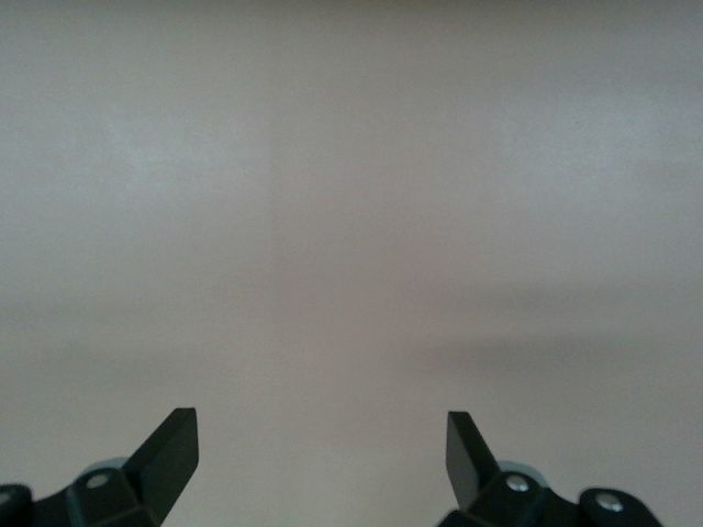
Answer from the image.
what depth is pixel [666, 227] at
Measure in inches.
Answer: 21.4 inches.
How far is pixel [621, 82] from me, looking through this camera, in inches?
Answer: Roughly 20.3 inches.
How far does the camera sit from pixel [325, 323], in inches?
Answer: Roughly 22.1 inches from the viewpoint.
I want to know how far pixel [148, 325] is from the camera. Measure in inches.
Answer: Somewhere near 22.1 inches.
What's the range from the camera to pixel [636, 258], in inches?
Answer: Maybe 21.6 inches.
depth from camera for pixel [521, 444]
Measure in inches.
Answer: The camera is 23.1 inches from pixel [521, 444].
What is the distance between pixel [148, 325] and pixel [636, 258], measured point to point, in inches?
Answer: About 25.4 inches.
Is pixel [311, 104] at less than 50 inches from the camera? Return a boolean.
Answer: True
